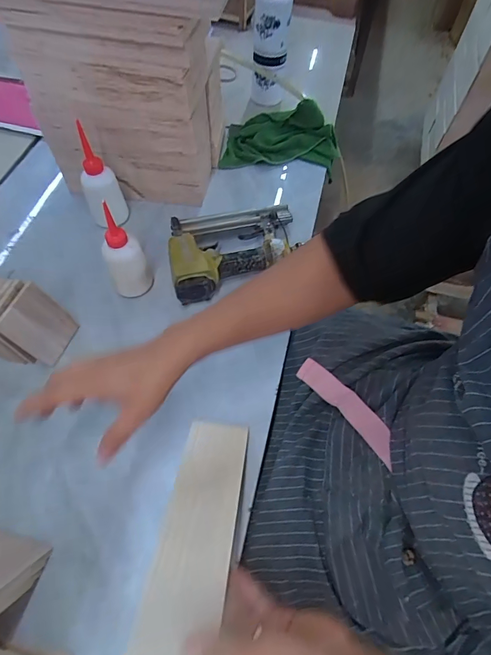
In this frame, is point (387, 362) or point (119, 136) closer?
point (387, 362)

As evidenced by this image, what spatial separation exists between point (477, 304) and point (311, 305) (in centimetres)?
16.2

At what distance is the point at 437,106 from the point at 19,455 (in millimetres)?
1924

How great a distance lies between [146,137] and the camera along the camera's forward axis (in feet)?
1.992

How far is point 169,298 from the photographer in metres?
0.616

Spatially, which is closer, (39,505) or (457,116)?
(39,505)

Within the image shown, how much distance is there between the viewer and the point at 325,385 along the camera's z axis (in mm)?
481

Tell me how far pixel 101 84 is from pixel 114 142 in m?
0.087

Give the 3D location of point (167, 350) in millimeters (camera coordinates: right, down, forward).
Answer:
(-76, 23, 372)

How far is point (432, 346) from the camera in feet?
1.601

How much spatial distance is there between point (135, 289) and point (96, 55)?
0.322 meters

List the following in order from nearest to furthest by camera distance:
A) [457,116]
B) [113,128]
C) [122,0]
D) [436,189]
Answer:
1. [436,189]
2. [122,0]
3. [113,128]
4. [457,116]

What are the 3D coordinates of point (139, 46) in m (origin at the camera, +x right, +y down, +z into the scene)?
(-0.137, -0.362, 0.491)

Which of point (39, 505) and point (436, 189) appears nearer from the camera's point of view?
point (436, 189)

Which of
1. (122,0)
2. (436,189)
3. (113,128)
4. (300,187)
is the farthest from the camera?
(300,187)

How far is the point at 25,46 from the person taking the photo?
1.713 feet

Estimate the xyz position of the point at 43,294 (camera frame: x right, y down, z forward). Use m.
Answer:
(-0.272, -0.044, 0.513)

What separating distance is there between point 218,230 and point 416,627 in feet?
1.874

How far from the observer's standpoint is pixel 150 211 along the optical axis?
712mm

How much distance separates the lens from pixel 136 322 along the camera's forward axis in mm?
597

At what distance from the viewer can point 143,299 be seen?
61.7 cm

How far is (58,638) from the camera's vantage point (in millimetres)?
388

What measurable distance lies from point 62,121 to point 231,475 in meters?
0.599
